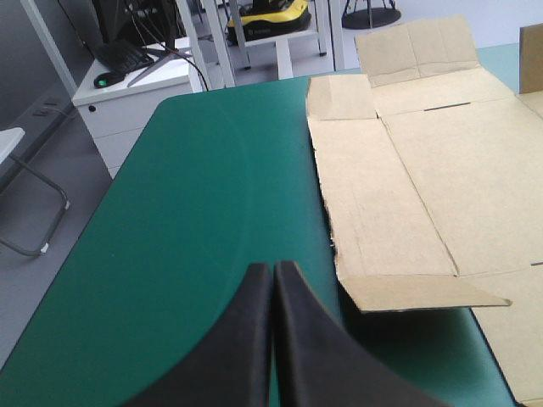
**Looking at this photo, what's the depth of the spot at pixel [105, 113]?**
1.58 m

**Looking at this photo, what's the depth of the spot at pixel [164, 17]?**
2.09 m

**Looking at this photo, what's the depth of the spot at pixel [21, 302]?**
1.67 m

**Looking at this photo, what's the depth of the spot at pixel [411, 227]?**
0.40 m

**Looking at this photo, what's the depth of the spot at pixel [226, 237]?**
0.44 m

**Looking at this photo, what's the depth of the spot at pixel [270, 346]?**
0.10 m

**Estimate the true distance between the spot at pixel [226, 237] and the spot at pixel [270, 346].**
0.35 m

